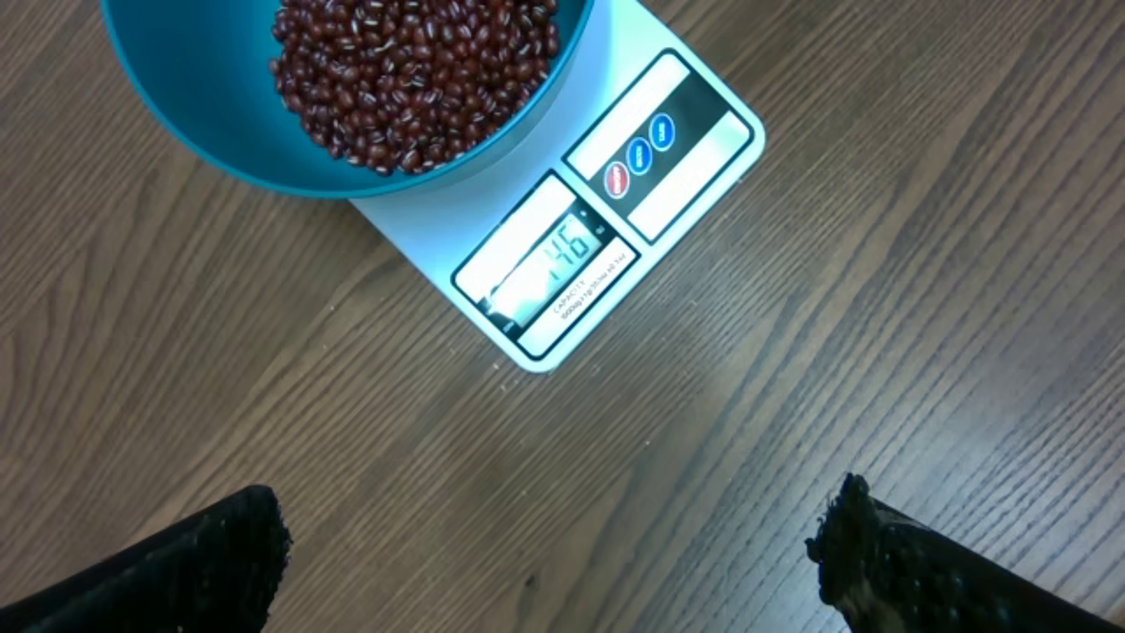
the display at (x=568, y=247) camera range: 25.4 centimetres
grip width for the display at (x=568, y=247): 2.0 centimetres
est. length of the display at (x=568, y=247): 5.4 centimetres
range to the bowl: 21.5 centimetres
